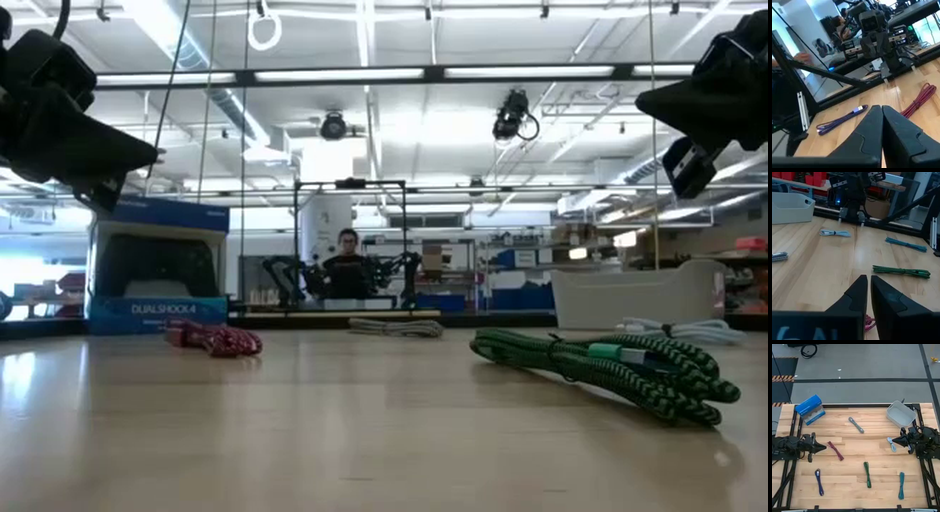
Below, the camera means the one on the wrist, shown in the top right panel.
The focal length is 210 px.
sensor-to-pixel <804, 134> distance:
0.683 m
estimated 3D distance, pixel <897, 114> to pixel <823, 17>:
4.807 m
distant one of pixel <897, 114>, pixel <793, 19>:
pixel <793, 19>
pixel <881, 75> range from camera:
0.772 m
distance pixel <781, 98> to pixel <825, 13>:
4.049 m
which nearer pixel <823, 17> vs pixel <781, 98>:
pixel <781, 98>
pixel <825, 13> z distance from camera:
4.603 m
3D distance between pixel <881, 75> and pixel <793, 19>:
4.234 m
